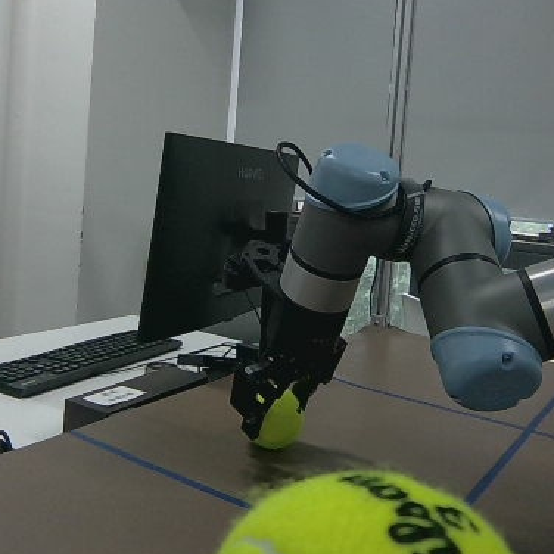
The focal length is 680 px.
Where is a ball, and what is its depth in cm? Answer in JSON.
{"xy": [280, 428], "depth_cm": 72.7}
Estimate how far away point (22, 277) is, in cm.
247.4
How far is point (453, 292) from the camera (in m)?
0.556
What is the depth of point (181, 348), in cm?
146.3
